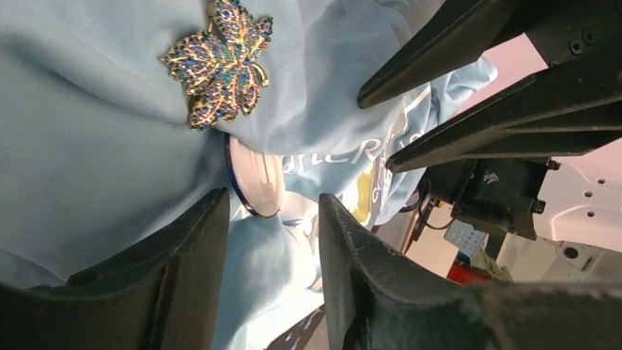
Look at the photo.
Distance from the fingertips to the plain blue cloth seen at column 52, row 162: 8 cm.
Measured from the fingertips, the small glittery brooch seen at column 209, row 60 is 6 cm away.
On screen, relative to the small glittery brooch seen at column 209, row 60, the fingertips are lower.
